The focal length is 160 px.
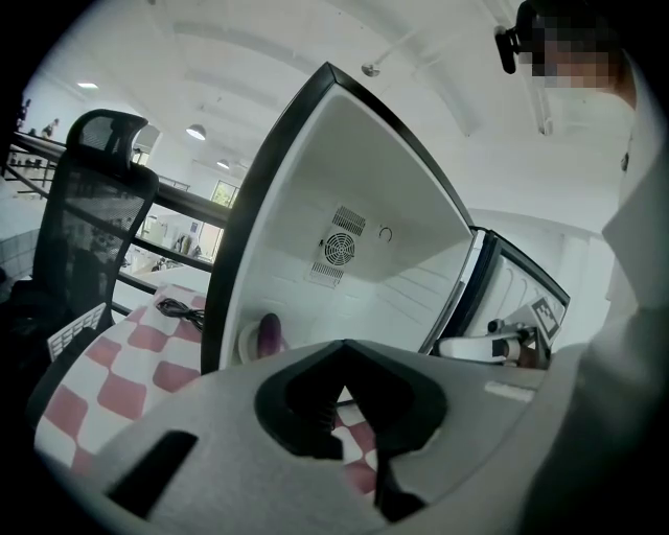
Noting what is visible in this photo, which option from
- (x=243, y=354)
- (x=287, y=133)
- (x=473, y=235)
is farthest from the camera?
(x=473, y=235)

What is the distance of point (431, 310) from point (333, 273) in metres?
0.260

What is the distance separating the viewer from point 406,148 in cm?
16.0

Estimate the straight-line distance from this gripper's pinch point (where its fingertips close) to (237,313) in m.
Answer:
0.115

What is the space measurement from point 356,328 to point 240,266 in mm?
453

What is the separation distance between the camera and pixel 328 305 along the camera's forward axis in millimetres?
439

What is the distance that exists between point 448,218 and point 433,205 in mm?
51

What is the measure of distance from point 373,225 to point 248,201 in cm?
36.6

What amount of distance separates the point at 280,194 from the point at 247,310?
31.2 centimetres

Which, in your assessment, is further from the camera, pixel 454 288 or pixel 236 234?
pixel 454 288

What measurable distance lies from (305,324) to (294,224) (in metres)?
0.269

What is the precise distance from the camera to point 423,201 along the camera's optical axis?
25.5cm

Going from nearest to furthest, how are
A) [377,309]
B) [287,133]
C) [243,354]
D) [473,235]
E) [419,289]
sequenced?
[287,133] < [243,354] < [473,235] < [419,289] < [377,309]

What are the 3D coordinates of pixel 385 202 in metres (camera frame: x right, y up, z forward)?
(0.104, 0.140, 0.326)

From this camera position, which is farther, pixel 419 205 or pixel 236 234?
pixel 419 205

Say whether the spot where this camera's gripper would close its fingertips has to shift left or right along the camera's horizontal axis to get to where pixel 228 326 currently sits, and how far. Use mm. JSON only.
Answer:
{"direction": "left", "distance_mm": 118}

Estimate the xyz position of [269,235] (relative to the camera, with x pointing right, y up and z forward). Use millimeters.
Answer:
(-146, 64, 317)

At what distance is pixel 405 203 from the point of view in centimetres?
29.3

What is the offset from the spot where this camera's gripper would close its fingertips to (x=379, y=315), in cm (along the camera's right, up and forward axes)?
(12.1, -9.7, 35.1)

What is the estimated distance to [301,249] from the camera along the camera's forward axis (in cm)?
36.2

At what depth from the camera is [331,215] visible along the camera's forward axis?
0.370 metres

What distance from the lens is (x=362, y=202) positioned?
0.370 m

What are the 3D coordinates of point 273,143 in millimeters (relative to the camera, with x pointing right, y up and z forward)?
(-53, 102, 107)

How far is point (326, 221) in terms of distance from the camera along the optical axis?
36.8 cm

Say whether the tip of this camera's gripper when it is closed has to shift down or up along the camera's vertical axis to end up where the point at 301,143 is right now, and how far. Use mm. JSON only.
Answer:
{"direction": "up", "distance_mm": 161}

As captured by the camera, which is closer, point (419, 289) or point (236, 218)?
point (236, 218)

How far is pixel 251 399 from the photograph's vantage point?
45 mm
